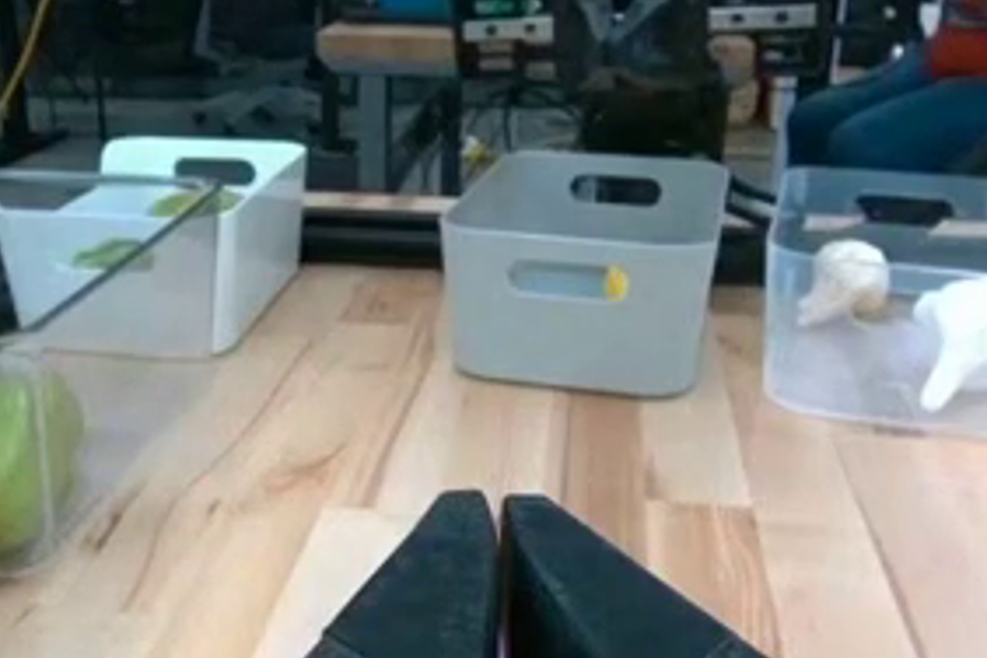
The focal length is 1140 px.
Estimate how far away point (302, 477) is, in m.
0.494
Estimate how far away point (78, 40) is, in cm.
397.9
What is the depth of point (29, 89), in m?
4.037
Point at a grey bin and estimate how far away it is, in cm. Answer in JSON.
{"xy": [523, 257], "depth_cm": 54.2}
